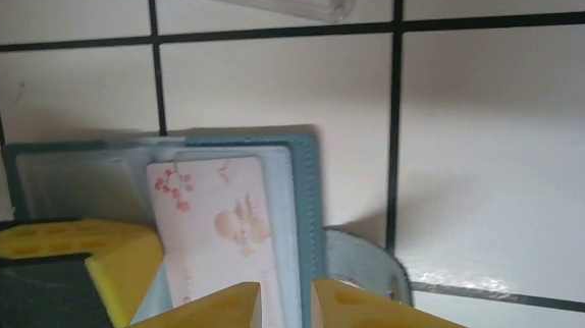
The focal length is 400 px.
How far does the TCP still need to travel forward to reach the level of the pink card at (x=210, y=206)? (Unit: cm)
around 7.9cm
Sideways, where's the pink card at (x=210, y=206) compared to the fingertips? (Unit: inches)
left by 1.2in
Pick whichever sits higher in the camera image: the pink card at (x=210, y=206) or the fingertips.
the pink card at (x=210, y=206)
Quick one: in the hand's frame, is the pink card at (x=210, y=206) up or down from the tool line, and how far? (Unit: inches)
down by 1.0in
